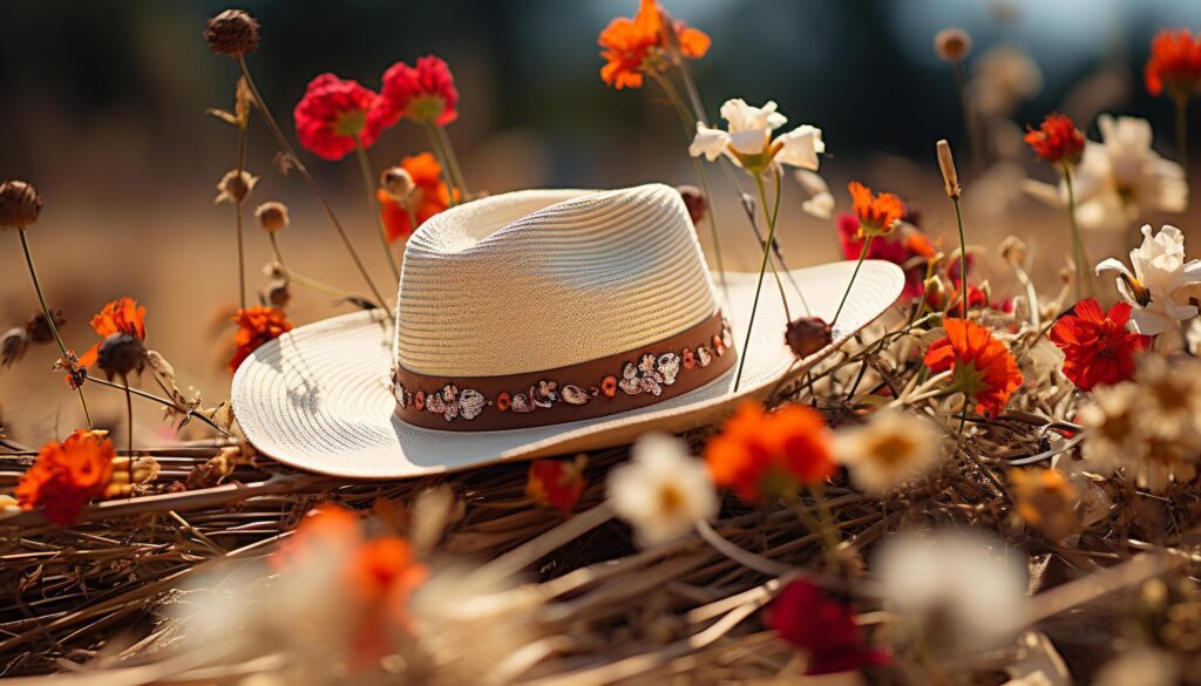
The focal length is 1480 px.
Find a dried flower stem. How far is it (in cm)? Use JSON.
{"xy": [306, 178], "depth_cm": 94.1}
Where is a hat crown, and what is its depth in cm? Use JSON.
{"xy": [548, 280], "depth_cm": 75.7}
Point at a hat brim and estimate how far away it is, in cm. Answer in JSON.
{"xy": [365, 434], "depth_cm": 81.6}
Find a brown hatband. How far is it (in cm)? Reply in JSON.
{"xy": [569, 385], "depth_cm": 75.9}
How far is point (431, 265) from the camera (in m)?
0.783
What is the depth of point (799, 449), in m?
0.551
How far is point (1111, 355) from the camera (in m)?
0.710
